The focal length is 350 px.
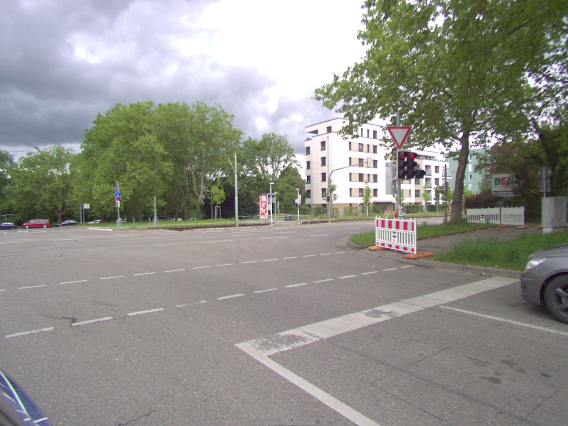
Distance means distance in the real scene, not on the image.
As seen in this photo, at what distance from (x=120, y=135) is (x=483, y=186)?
4192cm

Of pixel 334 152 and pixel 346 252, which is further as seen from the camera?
pixel 334 152

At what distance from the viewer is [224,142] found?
57.4 metres

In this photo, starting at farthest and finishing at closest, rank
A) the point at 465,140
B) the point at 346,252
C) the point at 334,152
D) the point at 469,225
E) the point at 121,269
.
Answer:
the point at 334,152 → the point at 465,140 → the point at 469,225 → the point at 346,252 → the point at 121,269

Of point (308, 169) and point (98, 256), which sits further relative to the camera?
point (308, 169)

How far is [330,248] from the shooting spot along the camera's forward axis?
12937 mm

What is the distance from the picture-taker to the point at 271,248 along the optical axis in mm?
13495

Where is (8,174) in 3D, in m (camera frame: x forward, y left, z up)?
(74.71, 56.82, 7.70)

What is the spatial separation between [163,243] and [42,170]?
73409mm

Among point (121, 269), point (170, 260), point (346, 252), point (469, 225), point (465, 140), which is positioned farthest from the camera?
point (465, 140)

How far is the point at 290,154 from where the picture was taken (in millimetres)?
63102

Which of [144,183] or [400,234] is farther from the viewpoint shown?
[144,183]

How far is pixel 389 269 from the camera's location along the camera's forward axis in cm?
839

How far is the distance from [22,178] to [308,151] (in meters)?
58.1

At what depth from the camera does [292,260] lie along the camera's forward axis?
394 inches

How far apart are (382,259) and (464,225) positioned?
417 inches

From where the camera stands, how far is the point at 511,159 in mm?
25210

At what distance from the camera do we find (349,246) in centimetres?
1343

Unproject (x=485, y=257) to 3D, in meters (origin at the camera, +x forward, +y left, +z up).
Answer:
(8.29, -4.78, -1.02)

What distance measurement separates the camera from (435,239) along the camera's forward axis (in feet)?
45.9

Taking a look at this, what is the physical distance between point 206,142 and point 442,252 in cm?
5218

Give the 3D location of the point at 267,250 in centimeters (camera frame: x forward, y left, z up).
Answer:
(1264, 59, -132)

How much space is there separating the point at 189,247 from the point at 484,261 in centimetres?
1068
